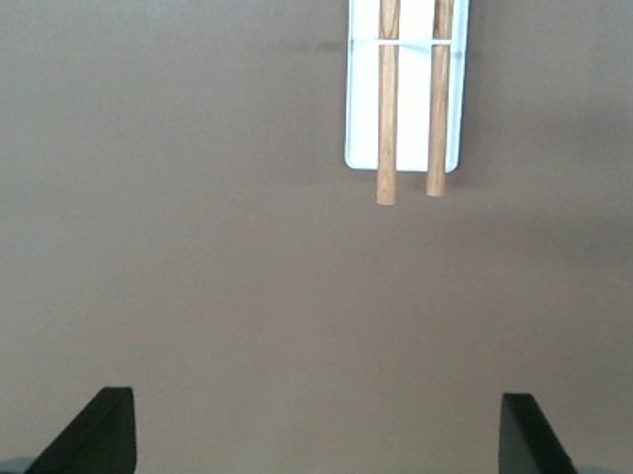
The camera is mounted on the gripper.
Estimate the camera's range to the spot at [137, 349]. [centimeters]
Somewhere near 68.4 cm.
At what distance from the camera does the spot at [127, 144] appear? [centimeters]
Approximately 61.4 cm.
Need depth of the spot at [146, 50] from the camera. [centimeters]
That's 58.3 cm.
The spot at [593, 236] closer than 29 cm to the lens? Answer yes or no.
No.
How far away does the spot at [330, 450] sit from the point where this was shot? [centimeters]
About 69.7 cm.
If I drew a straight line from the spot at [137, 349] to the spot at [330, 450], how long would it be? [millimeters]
Looks like 237 mm.
